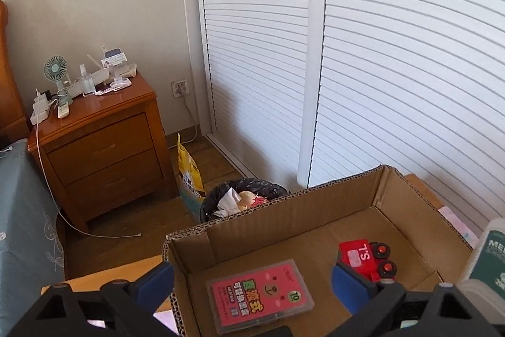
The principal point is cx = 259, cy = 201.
Find the red toy train in the camera frame (x right, y down, z forward) and report its coordinates in metres.
=> (0.103, 0.053, 0.234)
